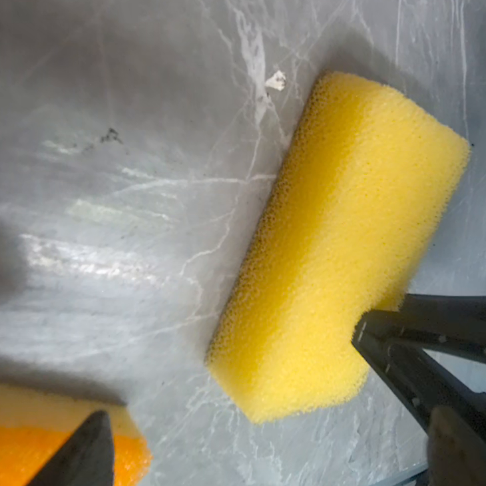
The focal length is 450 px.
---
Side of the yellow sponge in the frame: right.
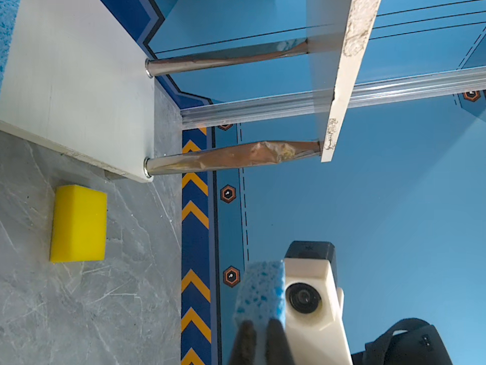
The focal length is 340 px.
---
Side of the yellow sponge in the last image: left.
